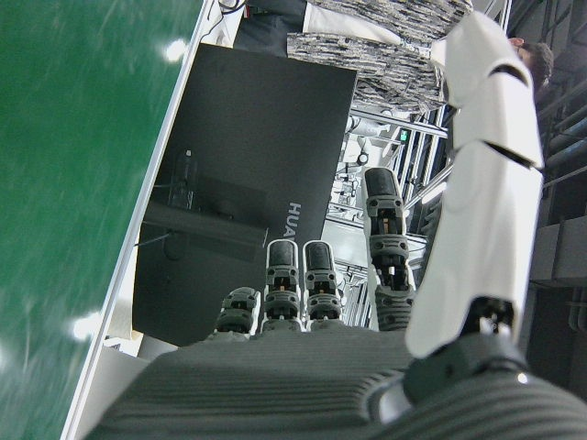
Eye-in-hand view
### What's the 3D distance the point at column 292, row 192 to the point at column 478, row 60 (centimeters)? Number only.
59.3

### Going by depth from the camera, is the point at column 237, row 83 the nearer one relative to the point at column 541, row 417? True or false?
false

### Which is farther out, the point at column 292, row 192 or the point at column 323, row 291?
point at column 292, row 192

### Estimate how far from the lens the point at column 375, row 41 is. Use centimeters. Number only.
155.9

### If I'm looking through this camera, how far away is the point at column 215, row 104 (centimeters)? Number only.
69.6

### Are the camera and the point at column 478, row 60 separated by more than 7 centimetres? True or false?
true

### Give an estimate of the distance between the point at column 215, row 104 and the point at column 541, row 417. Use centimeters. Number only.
68.7

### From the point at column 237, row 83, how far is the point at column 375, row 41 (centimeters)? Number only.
105.7

